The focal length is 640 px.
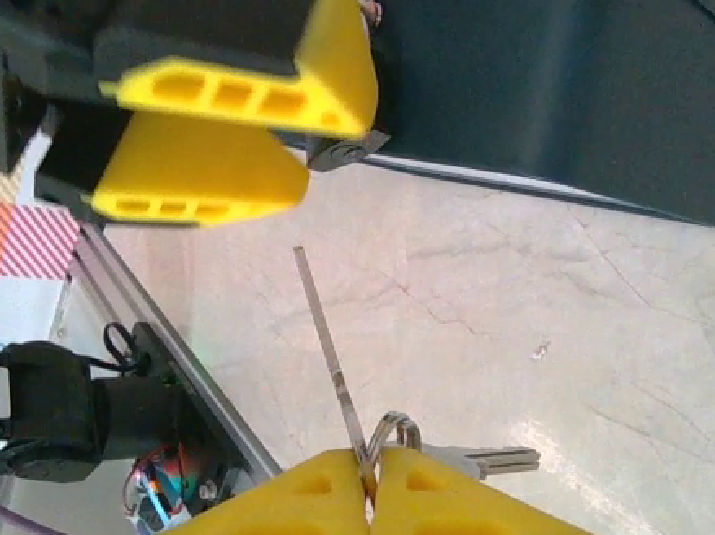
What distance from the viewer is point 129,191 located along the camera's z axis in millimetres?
180

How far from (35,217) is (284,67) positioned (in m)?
0.675

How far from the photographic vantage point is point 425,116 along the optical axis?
0.598ft

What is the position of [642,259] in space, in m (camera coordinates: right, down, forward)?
(0.116, -0.003, 0.259)

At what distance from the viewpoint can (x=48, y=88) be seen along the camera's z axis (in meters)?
0.124

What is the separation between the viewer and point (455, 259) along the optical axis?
1.086 feet

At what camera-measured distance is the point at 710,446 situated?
23.5 cm

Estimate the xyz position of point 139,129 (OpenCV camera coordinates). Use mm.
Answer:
(-64, -41, 186)

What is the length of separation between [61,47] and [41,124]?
0.195ft

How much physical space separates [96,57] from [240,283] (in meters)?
0.369

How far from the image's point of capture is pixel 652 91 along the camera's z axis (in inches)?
6.91

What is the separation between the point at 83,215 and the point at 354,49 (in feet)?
0.319

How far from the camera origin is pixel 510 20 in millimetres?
165

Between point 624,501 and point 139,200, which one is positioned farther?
point 624,501

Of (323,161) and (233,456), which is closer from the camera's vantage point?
(323,161)

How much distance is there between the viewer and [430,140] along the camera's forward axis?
0.181 m

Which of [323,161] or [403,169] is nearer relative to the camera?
[323,161]
